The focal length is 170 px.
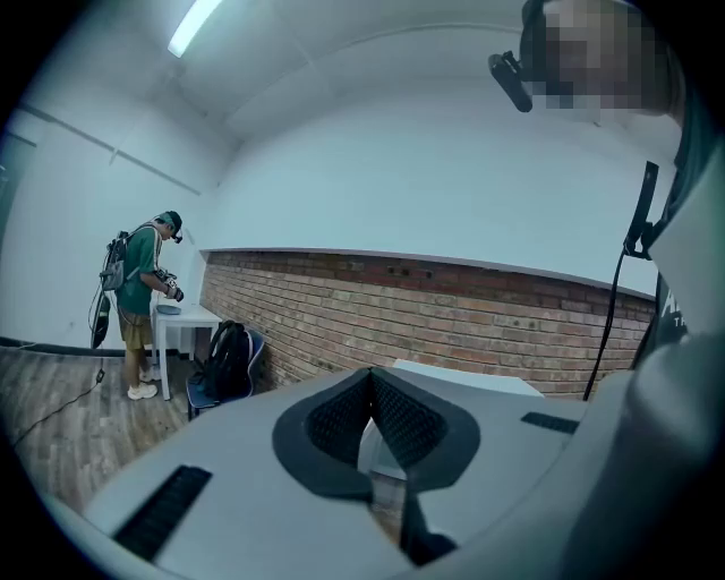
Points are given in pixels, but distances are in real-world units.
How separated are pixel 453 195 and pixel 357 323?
0.801 meters

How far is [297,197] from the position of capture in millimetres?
1033

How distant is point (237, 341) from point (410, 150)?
1548 millimetres

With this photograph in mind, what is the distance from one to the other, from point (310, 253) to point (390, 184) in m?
0.647

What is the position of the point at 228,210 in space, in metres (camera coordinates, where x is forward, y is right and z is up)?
(1.411, -1.411, 0.810)

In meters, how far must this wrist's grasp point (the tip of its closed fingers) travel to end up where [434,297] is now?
0.759

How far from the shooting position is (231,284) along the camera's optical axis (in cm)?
138.7

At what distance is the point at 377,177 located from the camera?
84.2 centimetres

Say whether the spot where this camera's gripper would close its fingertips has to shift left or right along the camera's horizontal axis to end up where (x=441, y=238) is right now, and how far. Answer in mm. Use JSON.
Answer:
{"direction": "right", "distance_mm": 323}

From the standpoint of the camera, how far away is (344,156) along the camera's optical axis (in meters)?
0.955

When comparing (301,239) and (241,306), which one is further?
(241,306)

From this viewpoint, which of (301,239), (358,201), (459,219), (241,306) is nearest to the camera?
(459,219)

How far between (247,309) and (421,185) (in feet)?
4.936

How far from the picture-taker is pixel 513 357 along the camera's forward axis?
61.2cm

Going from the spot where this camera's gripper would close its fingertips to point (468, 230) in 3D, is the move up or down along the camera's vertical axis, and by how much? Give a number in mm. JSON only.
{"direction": "up", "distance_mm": 301}

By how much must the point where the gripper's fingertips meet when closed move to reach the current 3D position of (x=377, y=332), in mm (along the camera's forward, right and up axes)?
(749, 61, -175)

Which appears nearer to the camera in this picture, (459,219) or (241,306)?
(459,219)

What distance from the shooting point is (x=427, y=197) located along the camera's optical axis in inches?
28.80

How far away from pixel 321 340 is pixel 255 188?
145.1 centimetres

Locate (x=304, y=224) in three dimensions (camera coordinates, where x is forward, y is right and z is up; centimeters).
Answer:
(96.5, -36.2, 38.1)

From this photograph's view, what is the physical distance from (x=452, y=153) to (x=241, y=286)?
1.805 meters

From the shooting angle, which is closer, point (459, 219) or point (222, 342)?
point (459, 219)

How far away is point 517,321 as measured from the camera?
635 millimetres

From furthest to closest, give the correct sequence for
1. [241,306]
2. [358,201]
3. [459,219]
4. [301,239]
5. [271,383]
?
1. [241,306]
2. [271,383]
3. [301,239]
4. [358,201]
5. [459,219]

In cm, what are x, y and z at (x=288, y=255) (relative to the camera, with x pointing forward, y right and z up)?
(116.9, -55.0, 23.6)

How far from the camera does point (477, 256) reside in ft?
2.049

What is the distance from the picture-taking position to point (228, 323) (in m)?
0.971
